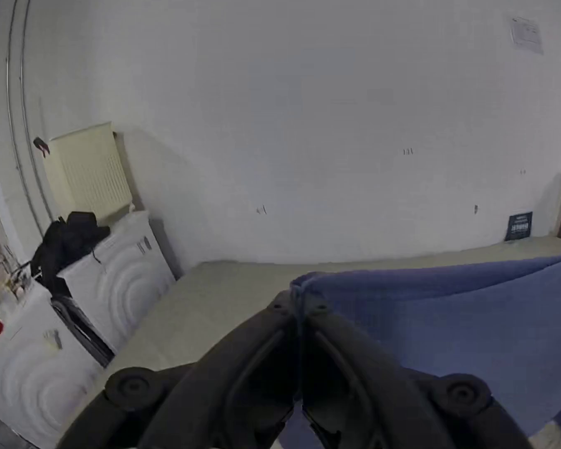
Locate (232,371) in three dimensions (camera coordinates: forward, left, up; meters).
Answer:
(0.060, 0.014, -0.043)

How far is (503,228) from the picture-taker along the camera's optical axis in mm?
787

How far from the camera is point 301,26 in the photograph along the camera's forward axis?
0.634 m

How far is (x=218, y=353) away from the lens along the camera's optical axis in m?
0.068

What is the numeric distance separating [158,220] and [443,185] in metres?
1.445

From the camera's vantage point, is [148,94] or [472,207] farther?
[148,94]

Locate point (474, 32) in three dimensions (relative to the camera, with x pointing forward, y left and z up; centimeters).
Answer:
(46.2, -72.5, 70.2)

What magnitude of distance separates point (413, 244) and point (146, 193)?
1390mm

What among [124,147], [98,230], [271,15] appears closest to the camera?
[271,15]

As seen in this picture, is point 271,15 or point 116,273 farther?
point 116,273

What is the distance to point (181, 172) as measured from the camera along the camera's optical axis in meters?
1.059

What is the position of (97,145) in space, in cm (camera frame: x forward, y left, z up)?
(87.9, 90.0, 34.4)

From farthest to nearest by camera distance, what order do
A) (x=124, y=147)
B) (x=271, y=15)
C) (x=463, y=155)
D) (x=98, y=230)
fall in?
(x=124, y=147)
(x=98, y=230)
(x=463, y=155)
(x=271, y=15)

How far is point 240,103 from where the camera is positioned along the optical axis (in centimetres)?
83.3

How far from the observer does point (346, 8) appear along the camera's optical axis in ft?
1.848

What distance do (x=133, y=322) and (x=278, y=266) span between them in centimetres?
75.1

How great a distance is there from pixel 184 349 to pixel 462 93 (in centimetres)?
136.9

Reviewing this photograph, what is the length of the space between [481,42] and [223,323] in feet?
4.783

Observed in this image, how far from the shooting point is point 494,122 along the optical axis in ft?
1.997

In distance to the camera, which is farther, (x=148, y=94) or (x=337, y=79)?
(x=148, y=94)

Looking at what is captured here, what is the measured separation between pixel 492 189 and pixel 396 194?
473 mm

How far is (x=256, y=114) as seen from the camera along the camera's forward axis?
0.842 m

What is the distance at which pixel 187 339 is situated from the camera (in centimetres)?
75.4
